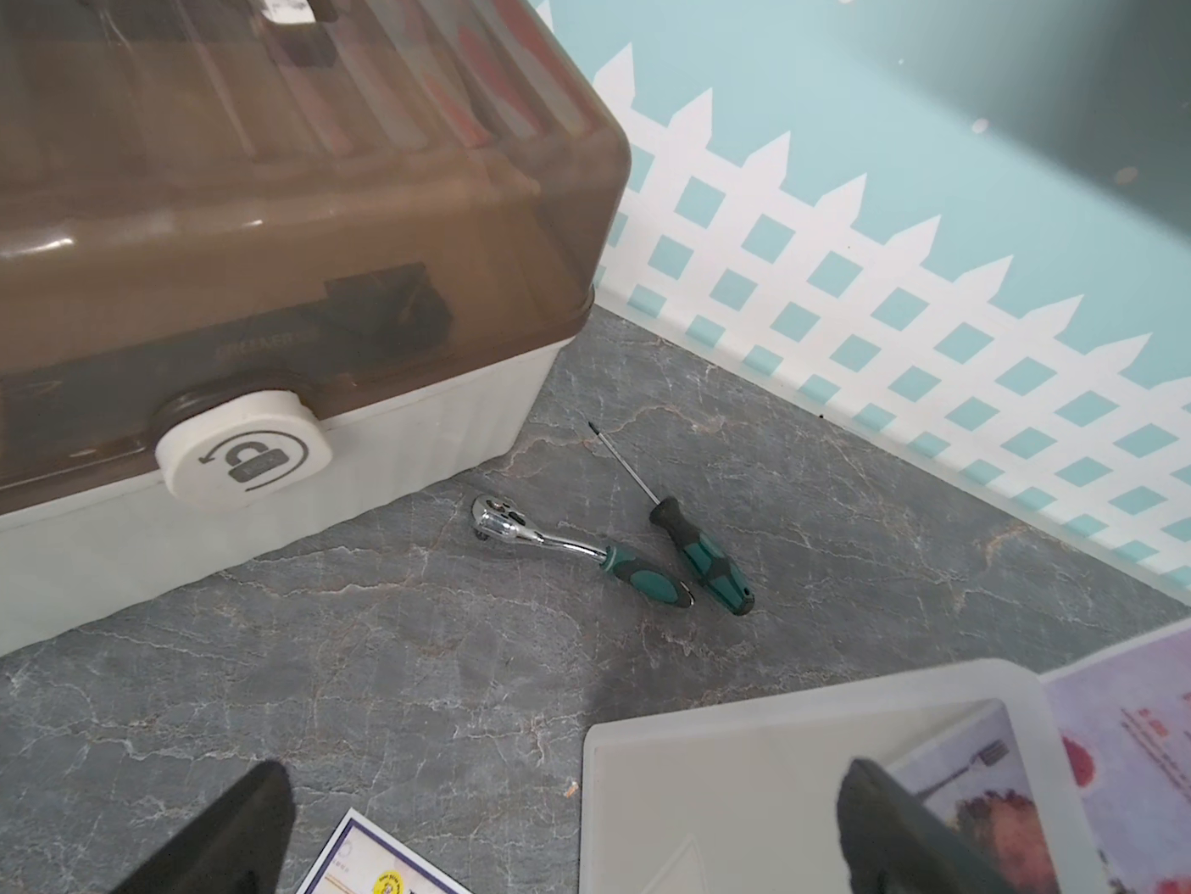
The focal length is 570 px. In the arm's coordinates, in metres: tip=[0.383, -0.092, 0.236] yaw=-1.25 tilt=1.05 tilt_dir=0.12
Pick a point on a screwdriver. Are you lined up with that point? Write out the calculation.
Screwdriver: at (681, 532)
Where the gripper would land if it went straight down: (412, 825)
Offset right in the picture ≈ 0.155 m
Offset up in the picture ≈ 0.159 m
Picture right, in the arm's axes = (cos(yaw), sin(yaw)) = (cos(-1.25), sin(-1.25)) = (0.315, -0.949)
Picture up, in the arm's axes = (-sin(yaw), cos(yaw)) = (0.949, 0.315)
Move = offset right · picture right + offset up · picture up = 0.155 · (0.315, -0.949) + 0.159 · (0.949, 0.315) = (0.200, -0.097) m
Target = tip + move = (0.383, -0.092) + (0.200, -0.097) = (0.583, -0.189) m
Distance to move = √(0.200² + (-0.097)²) = 0.222 m
Lined up (within 0.02 m)? 0.222 ≥ 0.02, so no
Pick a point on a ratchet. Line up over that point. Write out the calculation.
Ratchet: at (564, 546)
Where the gripper would land if it went straight down: (412, 825)
Offset right in the picture ≈ 0.076 m
Offset up in the picture ≈ 0.143 m
Picture right, in the arm's axes = (cos(yaw), sin(yaw)) = (cos(-1.25), sin(-1.25)) = (0.315, -0.949)
Picture up, in the arm's axes = (-sin(yaw), cos(yaw)) = (0.949, 0.315)
Move = offset right · picture right + offset up · picture up = 0.076 · (0.315, -0.949) + 0.143 · (0.949, 0.315) = (0.160, -0.027) m
Target = tip + move = (0.383, -0.092) + (0.160, -0.027) = (0.543, -0.119) m
Distance to move = √(0.160² + (-0.027)²) = 0.162 m
Lined up before moving (within 0.02 m)? 0.162 ≥ 0.02, so no
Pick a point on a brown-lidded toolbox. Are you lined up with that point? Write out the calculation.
Brown-lidded toolbox: at (136, 241)
Where the gripper would land if it went straight down: (412, 825)
Offset right in the picture ≈ -0.101 m
Offset up in the picture ≈ 0.108 m
Picture right, in the arm's axes = (cos(yaw), sin(yaw)) = (cos(-1.25), sin(-1.25)) = (0.315, -0.949)
Picture up, in the arm's axes = (-sin(yaw), cos(yaw)) = (0.949, 0.315)
Move = offset right · picture right + offset up · picture up = -0.101 · (0.315, -0.949) + 0.108 · (0.949, 0.315) = (0.071, 0.130) m
Target = tip + move = (0.383, -0.092) + (0.071, 0.130) = (0.454, 0.038) m
Distance to move = √(0.071² + 0.130²) = 0.148 m
Lined up (within 0.02 m)? 0.148 ≥ 0.02, so no
